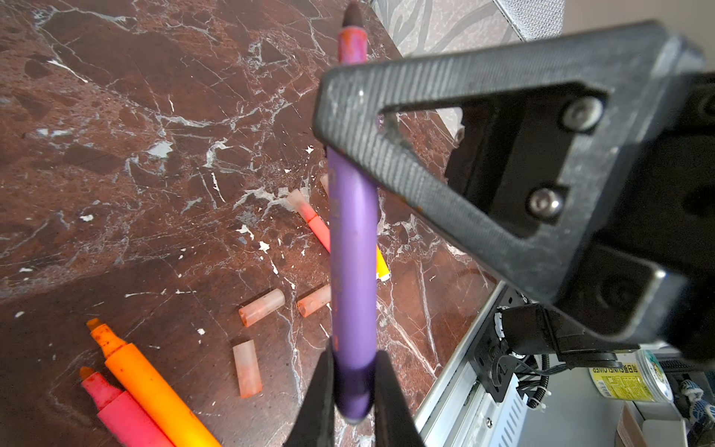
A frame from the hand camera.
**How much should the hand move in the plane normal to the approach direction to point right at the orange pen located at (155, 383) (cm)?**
Left: 12.9 cm and down: 7.2 cm

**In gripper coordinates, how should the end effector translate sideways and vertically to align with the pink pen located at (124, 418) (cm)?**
Left: 13.7 cm and down: 7.6 cm

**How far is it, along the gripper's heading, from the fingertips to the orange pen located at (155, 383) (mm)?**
Roughly 42 mm

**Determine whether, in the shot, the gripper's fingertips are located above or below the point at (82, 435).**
Above

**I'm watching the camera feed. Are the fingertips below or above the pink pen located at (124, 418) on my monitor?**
Above

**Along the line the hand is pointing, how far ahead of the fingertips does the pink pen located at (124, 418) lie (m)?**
Roughly 0.025 m

